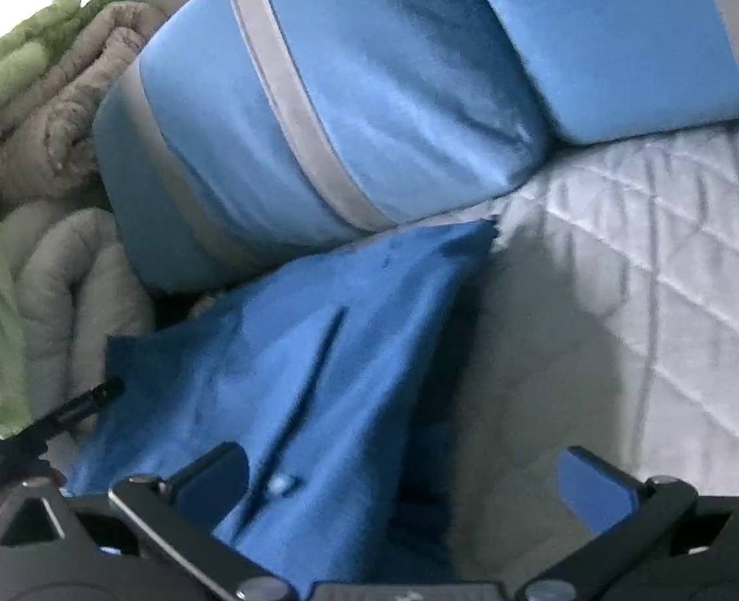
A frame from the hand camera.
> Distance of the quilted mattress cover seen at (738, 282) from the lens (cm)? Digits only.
21.2
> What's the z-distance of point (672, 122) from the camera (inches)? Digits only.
11.0
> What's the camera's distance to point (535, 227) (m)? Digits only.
0.339
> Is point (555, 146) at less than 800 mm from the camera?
Yes.
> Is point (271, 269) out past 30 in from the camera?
No.
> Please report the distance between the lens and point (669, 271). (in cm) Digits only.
25.0
